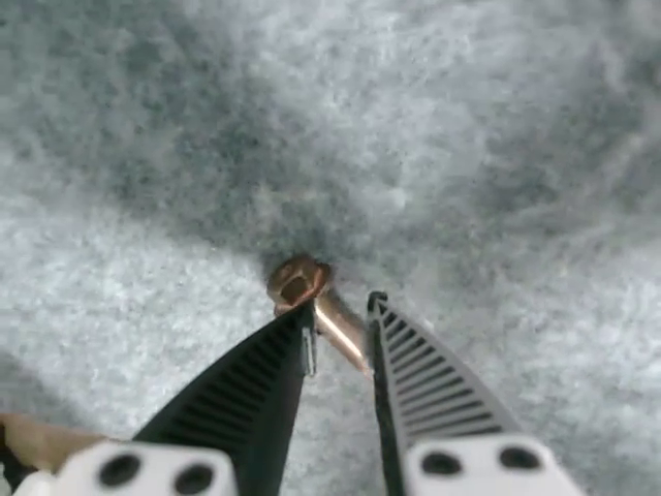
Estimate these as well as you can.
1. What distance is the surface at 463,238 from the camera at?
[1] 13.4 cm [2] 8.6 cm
[1] 13.4 cm
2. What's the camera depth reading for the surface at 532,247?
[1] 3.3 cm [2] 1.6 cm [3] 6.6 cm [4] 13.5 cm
[4] 13.5 cm
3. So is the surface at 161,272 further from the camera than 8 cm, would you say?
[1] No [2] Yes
[2] Yes
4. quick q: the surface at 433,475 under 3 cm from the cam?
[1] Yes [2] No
[2] No
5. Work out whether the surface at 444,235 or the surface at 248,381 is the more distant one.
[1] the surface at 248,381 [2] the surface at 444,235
[2] the surface at 444,235
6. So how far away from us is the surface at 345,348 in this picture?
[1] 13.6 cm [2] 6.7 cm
[1] 13.6 cm
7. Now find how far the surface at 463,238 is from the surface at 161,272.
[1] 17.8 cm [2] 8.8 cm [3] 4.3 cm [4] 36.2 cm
[2] 8.8 cm
